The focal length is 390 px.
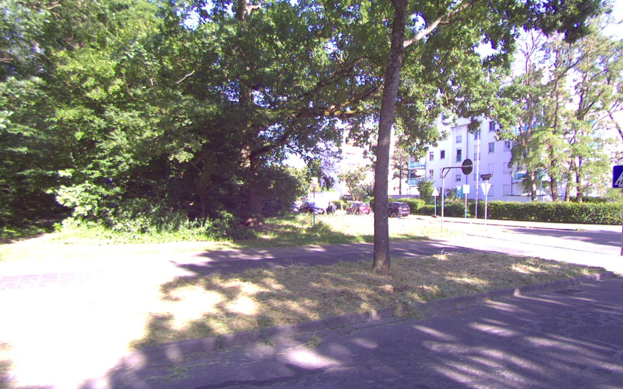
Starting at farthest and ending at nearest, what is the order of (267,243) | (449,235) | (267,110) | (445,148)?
(445,148), (449,235), (267,243), (267,110)

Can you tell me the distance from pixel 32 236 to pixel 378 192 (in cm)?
1228

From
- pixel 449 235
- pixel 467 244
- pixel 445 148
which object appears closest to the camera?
pixel 467 244

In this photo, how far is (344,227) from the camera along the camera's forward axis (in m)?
17.8

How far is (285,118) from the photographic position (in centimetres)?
1151

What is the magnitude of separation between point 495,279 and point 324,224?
11.2m

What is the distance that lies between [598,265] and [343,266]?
6.68 meters

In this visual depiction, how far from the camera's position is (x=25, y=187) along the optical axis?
53.1 ft

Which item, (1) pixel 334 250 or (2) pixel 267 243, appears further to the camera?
(2) pixel 267 243

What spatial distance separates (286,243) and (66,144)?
29.1 ft

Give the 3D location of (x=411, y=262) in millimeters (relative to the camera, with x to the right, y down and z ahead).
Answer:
(2202, 1438, 8778)

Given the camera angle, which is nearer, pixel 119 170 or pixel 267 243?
pixel 267 243

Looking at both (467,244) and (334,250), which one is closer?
(334,250)

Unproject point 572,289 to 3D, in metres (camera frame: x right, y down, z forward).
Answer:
(5.05, 1.76, 7.82)

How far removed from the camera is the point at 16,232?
48.7 feet

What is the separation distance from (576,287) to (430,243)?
5.56 meters

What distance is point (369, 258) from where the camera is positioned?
9.18 metres

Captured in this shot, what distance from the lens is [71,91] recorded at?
1543 cm

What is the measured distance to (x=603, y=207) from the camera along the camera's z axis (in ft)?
97.6

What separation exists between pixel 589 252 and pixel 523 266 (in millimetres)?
5496

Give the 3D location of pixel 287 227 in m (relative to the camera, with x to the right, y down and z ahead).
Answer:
(-1.12, 1.47, 17.99)

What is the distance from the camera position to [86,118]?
13.3 m

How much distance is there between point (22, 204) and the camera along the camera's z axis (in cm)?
1738
